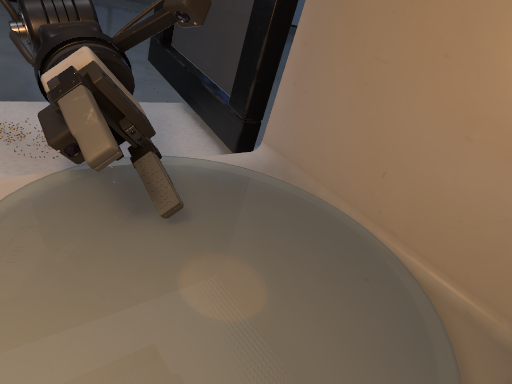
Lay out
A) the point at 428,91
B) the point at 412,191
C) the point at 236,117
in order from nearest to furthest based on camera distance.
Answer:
1. the point at 428,91
2. the point at 412,191
3. the point at 236,117

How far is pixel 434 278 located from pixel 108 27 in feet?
17.581

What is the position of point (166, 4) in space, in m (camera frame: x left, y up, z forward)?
(0.064, 0.134, 0.279)

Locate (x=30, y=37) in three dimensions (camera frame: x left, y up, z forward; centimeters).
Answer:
(18.2, 12.5, 31.5)

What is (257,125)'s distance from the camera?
483mm

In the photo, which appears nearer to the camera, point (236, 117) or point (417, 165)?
point (417, 165)

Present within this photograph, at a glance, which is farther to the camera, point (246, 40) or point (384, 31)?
point (246, 40)

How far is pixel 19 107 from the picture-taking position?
47.5 centimetres

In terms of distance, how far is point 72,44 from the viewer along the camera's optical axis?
27.8 centimetres

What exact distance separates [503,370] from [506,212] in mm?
106

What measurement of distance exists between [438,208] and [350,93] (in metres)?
0.127

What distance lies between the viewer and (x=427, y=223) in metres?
0.320

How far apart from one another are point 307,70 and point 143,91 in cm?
312.5

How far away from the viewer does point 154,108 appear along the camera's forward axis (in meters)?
0.590

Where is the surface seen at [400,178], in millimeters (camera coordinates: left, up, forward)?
(-123, 11, 331)

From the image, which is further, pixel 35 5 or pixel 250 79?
pixel 250 79

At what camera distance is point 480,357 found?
0.263 metres

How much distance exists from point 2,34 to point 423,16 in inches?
166.12

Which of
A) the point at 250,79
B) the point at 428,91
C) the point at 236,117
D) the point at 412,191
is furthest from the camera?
the point at 236,117

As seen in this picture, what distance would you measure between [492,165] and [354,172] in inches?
4.55

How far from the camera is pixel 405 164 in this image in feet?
1.071

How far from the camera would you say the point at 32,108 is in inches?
18.98

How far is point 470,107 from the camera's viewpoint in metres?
0.283
